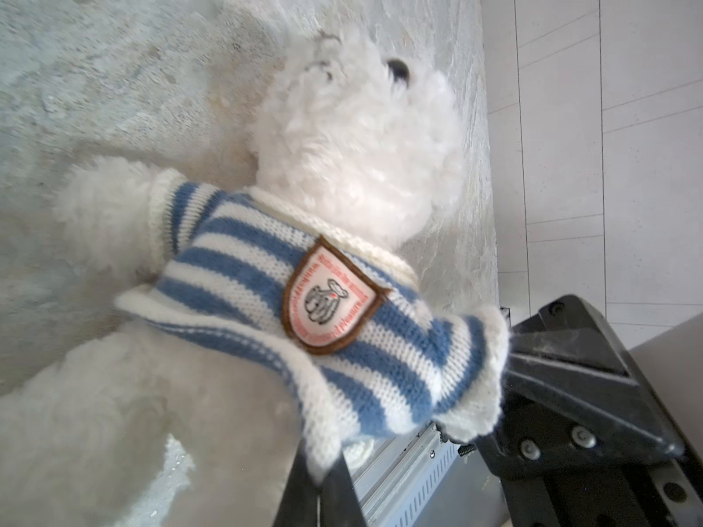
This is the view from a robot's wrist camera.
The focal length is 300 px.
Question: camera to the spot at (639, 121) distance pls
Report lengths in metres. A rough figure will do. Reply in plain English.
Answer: The camera sees the spot at (639, 121) at a depth of 0.59 m.

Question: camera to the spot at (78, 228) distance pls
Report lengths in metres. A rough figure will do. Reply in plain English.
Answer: The camera sees the spot at (78, 228) at a depth of 0.13 m.

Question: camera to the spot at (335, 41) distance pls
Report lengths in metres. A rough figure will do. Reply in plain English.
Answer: The camera sees the spot at (335, 41) at a depth of 0.14 m.

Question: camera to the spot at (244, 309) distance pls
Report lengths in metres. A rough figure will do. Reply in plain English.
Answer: The camera sees the spot at (244, 309) at a depth of 0.10 m.

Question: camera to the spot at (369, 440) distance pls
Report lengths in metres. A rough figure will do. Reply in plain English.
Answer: The camera sees the spot at (369, 440) at a depth of 0.10 m.

